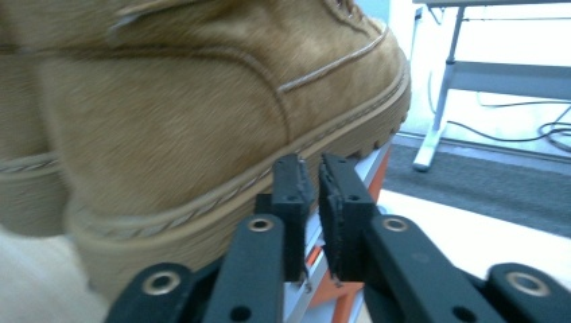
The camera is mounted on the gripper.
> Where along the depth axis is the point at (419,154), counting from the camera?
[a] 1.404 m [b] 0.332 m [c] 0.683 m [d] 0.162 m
a
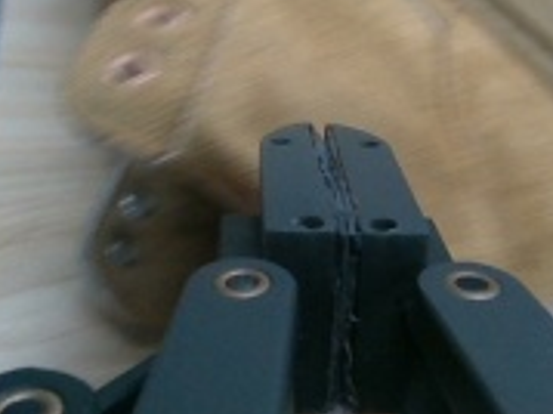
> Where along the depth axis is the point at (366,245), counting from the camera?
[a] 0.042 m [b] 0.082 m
b
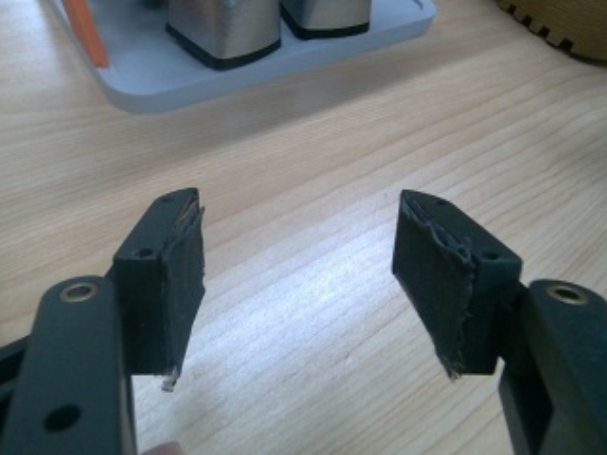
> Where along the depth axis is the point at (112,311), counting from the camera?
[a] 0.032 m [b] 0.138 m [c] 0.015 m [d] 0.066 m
d
